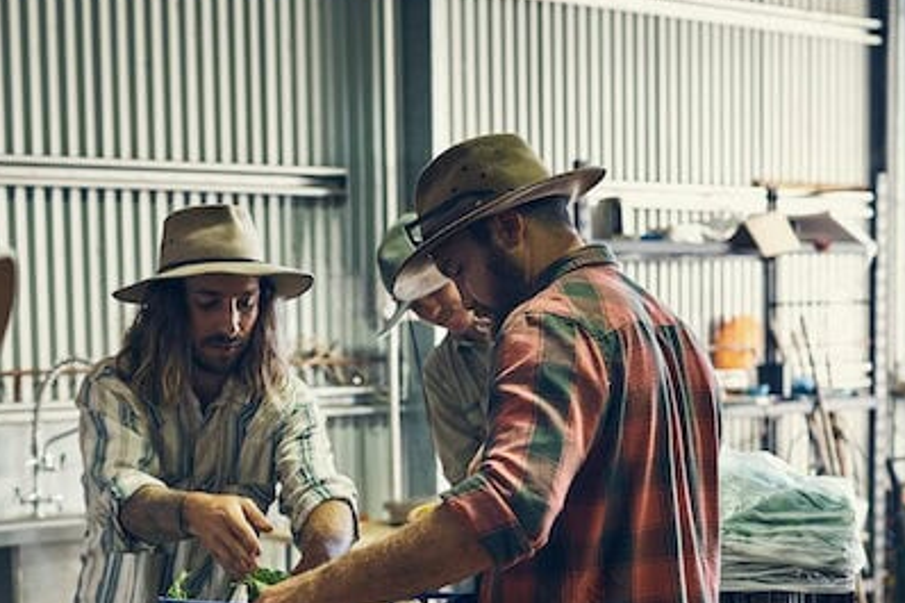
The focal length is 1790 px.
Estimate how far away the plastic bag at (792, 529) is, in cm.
377.1
